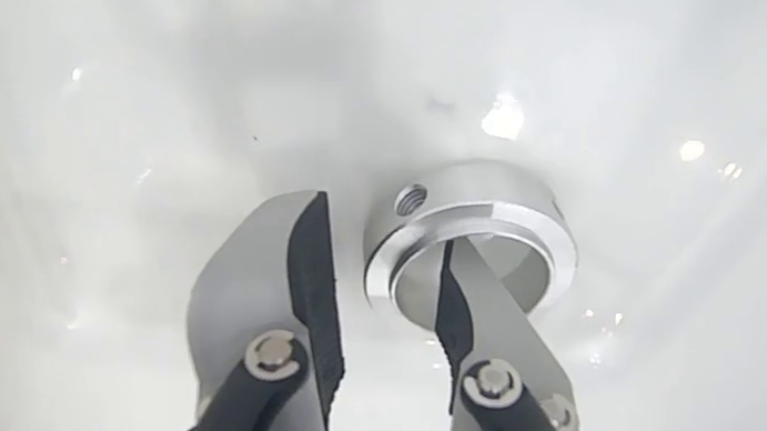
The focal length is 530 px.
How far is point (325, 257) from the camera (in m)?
0.12
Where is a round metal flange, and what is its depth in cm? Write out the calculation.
Location: (494, 204)
Opposite edges: (366, 258), (566, 225)
Apparent span = √((566 − 366)² + (258 − 225)²) = 203 px
True span ≈ 4.4 cm
Distance from the camera = focal length × true span / apparent span = 530 × 4.4 / 203 = 11.5 cm
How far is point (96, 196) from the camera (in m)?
0.12
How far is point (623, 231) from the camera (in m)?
0.13
